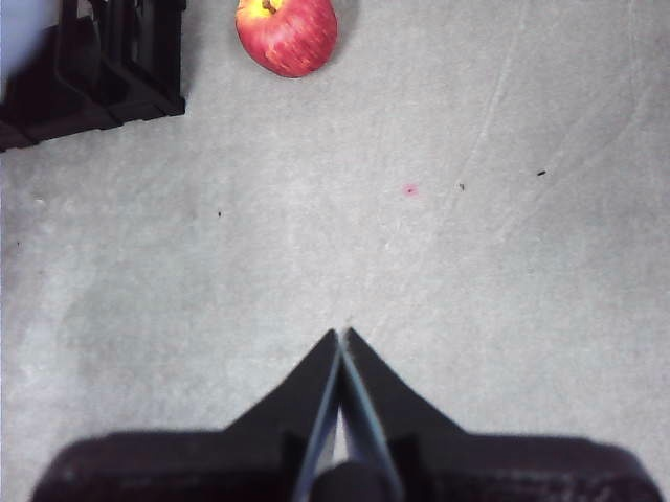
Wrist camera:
> What is the forward (approach-axis) distance from the jaw tips to the apple seen at (288, 35), in millimeters?
261 millimetres.
> Relative to my gripper, is the apple seen at (288, 35) on the left or the right?
Left.
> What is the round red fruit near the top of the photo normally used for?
Eating
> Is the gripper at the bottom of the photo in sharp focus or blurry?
Somewhat blurry
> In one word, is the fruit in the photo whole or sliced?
Whole
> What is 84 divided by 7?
12
